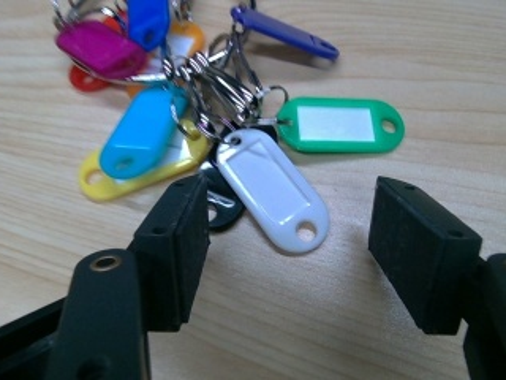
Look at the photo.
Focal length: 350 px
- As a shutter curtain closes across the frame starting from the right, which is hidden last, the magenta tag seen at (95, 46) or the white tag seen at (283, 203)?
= the magenta tag
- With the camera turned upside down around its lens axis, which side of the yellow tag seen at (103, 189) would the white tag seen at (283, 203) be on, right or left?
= left
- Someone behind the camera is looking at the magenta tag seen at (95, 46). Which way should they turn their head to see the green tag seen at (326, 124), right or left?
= right
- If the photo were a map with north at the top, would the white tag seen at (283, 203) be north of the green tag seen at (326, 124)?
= no
